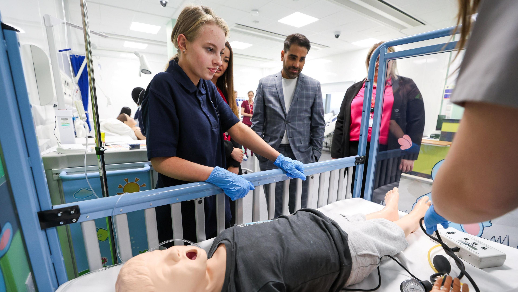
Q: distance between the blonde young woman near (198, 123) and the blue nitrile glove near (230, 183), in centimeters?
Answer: Roughly 24.8 centimeters.
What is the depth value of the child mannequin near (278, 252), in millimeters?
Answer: Roughly 826 millimeters.
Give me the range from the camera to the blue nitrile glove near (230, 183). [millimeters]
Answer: Roughly 966 millimeters.
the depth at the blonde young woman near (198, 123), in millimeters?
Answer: Roughly 992 millimeters.
